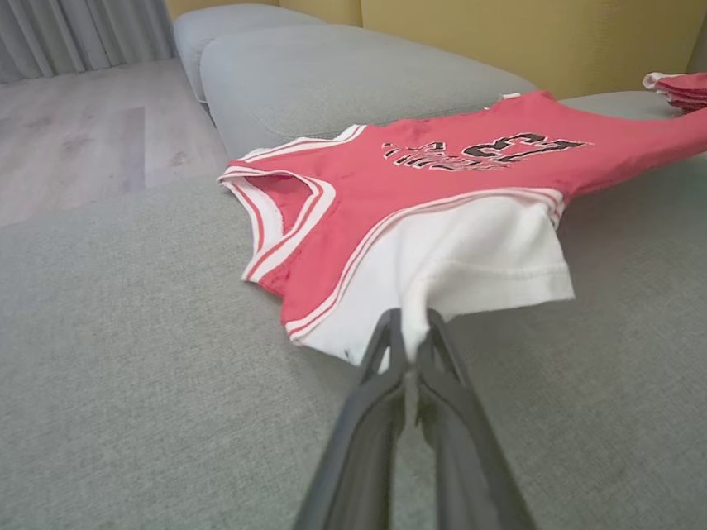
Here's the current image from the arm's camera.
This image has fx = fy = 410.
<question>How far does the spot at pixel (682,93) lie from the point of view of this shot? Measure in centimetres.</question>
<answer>42.1</answer>
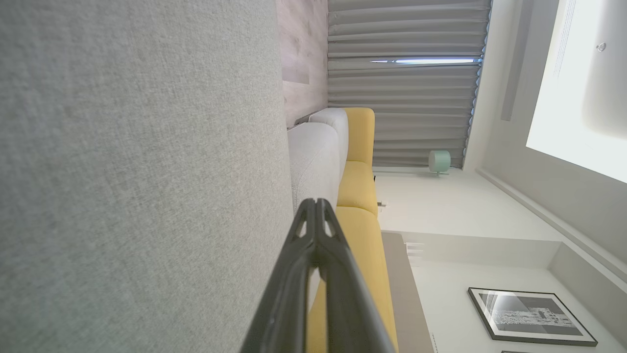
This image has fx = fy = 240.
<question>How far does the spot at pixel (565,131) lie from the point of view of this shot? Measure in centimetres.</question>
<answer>213.2</answer>
